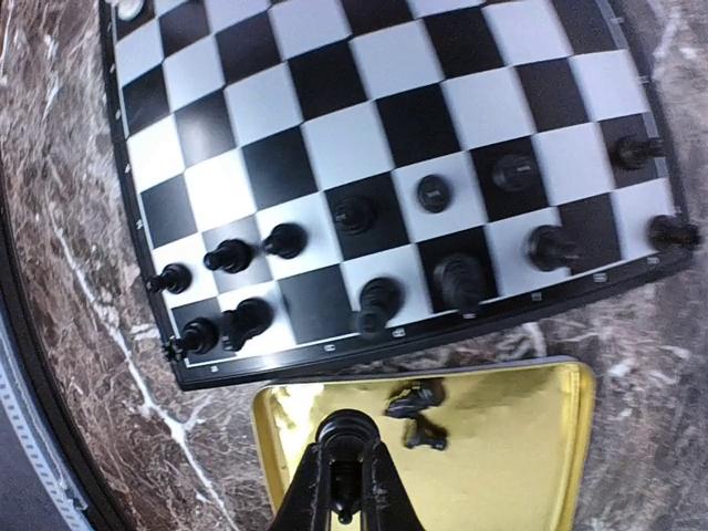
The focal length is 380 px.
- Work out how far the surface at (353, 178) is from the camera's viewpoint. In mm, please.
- 156 millimeters.
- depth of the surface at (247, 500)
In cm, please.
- 21.3 centimeters.
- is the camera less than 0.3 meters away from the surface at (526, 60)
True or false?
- True.
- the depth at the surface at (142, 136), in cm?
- 17.2 centimeters.
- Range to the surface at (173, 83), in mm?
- 165 millimeters.
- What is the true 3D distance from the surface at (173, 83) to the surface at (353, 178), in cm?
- 10.8 centimeters.
